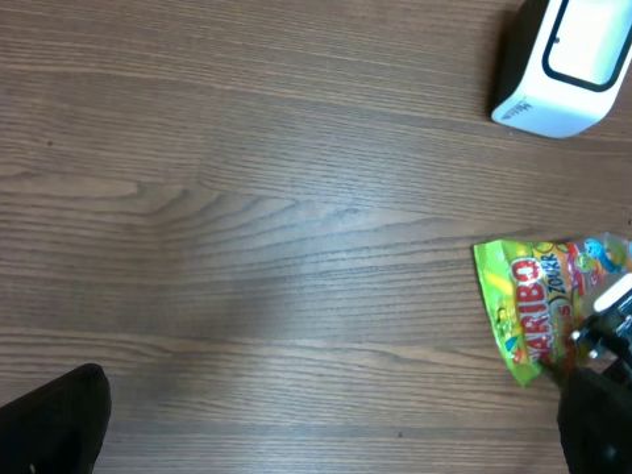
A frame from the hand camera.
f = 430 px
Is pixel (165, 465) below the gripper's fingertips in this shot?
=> Yes.
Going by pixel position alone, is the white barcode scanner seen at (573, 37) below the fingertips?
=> No.
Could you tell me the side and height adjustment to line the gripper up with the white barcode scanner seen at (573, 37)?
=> 198 millimeters right; 68 millimeters up.
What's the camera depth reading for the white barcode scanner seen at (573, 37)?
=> 343 millimeters.
